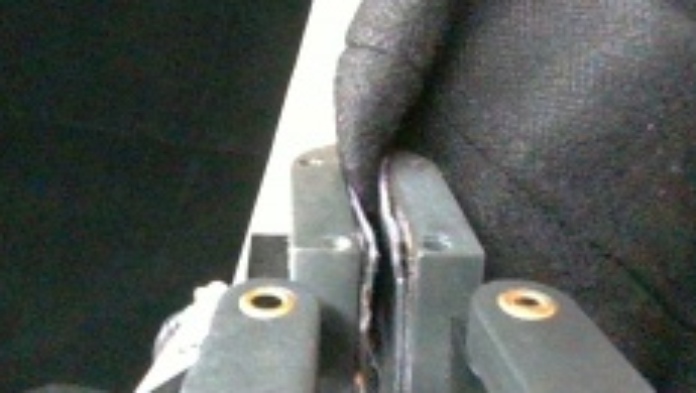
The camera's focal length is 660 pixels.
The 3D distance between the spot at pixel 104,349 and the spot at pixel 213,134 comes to 0.50 m.
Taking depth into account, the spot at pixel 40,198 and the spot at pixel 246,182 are 0.42 m apart.
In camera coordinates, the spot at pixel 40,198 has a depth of 1.16 m.
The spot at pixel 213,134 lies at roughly 1.31 m from the camera.
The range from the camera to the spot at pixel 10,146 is 1.10 m.
